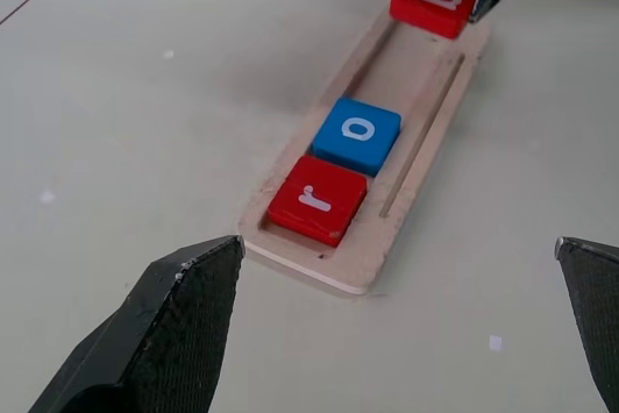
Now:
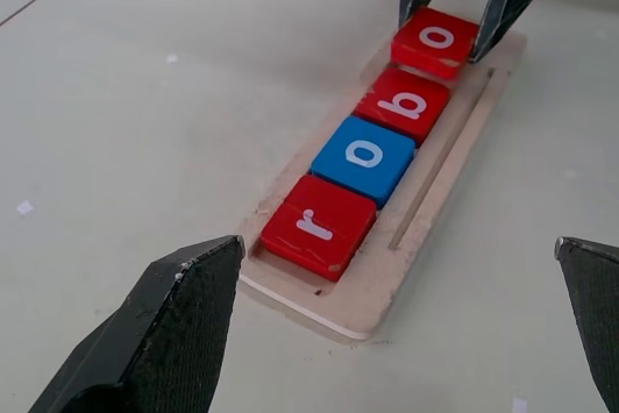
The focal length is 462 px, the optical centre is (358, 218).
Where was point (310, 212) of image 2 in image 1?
[309, 187]
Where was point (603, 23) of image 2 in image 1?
[562, 10]
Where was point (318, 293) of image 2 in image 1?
[321, 257]
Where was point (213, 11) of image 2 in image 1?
[205, 8]
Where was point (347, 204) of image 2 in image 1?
[341, 179]
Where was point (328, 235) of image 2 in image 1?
[327, 207]
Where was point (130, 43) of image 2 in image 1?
[130, 41]
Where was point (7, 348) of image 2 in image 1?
[49, 317]
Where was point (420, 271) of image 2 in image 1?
[408, 235]
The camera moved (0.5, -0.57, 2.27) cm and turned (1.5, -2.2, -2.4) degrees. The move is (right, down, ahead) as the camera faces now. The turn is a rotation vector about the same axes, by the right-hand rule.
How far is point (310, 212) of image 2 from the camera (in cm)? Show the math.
Same point in image 1: (309, 187)
Lens distortion: small
Corrected for the turn = (309, 187) rotated by (-1.5, 2.2, 2.4) degrees = (328, 198)
Disparity in x = 328 - 310 = 18 px
Pixels from centre = 328 - 358 = -30 px
Depth = (focal length × move right - pixels from centre × move ahead) / disparity = (462 × 0.5 - (-30) × 2.27) / 18 = (231 - (-68.1)) / 18 = 299.1 / 18 = 16.6 cm
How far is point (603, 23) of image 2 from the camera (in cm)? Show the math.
Same point in image 1: (562, 10)
Lens distortion: small
Corrected for the turn = (562, 10) rotated by (-1.5, 2.2, 2.4) degrees = (590, 30)
Disparity in x = 590 - 603 = -13 px
Pixels from centre = 590 - 358 = 232 px
Depth = (focal length × move right - pixels from centre × move ahead) / disparity = (462 × 0.5 - 232 × 2.27) / (-13) = (231 - 526.64) / (-13) = -295.64 / (-13) = 22.7 cm
